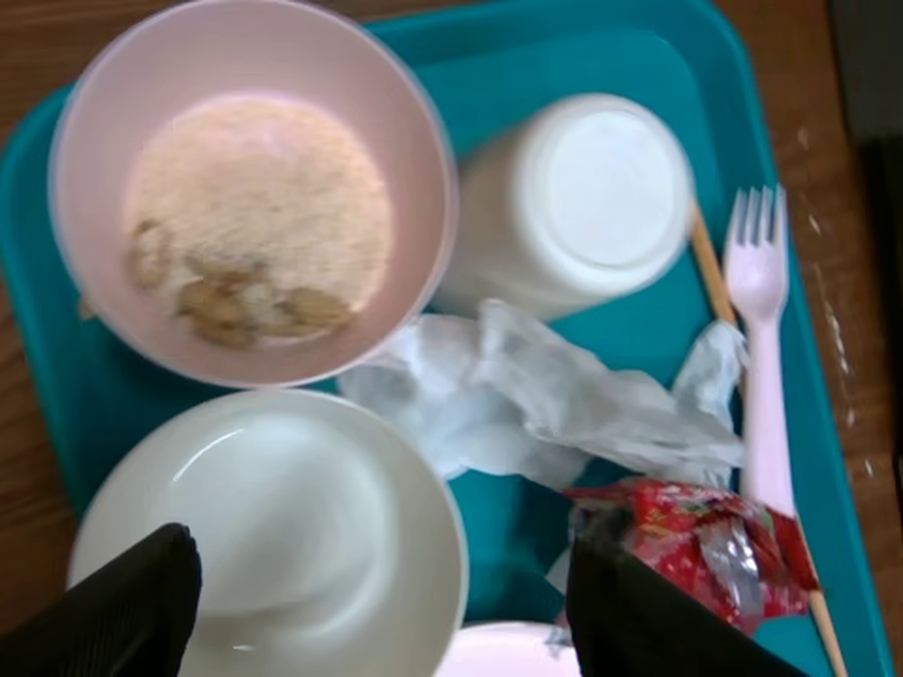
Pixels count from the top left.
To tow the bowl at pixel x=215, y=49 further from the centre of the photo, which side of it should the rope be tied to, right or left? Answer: Left
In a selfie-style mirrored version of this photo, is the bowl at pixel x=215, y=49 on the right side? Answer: Yes
